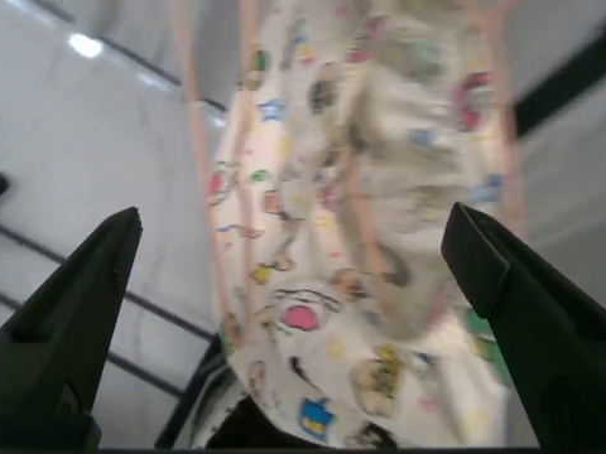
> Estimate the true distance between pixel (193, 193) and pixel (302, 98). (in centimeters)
97.6
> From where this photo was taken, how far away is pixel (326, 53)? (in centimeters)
33.8
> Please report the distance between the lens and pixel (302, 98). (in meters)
0.379
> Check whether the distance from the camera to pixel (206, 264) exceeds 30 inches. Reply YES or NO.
YES
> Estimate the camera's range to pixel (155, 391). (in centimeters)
101.6
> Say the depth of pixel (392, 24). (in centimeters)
25.8
